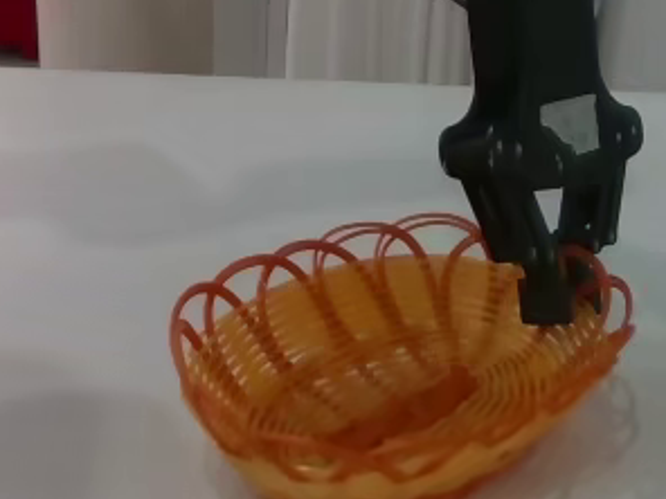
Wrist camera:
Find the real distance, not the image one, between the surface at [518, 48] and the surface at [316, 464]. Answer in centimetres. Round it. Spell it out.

fifteen centimetres

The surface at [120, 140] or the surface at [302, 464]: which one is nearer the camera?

the surface at [302, 464]

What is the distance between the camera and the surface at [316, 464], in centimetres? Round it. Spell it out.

forty-two centimetres

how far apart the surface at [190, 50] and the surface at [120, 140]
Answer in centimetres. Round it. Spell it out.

one hundred ninety-one centimetres

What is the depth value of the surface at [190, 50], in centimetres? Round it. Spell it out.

two hundred sixty-four centimetres

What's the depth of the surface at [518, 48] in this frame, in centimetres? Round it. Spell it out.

forty-five centimetres

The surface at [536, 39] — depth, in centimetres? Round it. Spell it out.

forty-five centimetres

